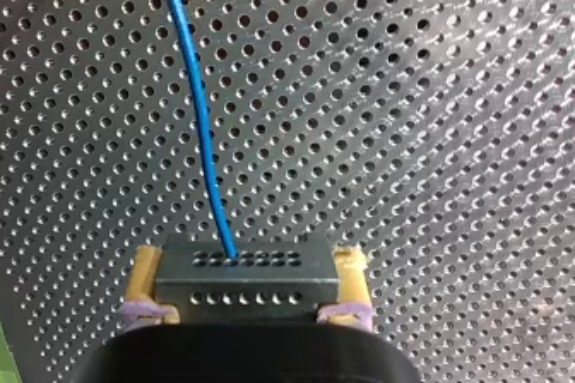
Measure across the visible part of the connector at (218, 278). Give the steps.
Physical size ≈ 3.9 cm
Edge pixels: (154, 279), (336, 277)
Size in pixels = √((336 − 154)² + (279 − 277)²) = 182 px
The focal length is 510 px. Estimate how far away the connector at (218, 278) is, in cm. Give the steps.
Depth = focal length × physical size / size in pixels = 510 × 3.9 / 182 = 10.9 cm
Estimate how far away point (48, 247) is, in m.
0.463
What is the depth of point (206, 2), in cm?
35.8
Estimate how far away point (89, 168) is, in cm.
42.4
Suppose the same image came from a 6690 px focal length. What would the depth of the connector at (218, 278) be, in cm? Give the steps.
Depth = focal length × physical size / size in pixels = 6690 × 3.9 / 182 = 143.4 cm
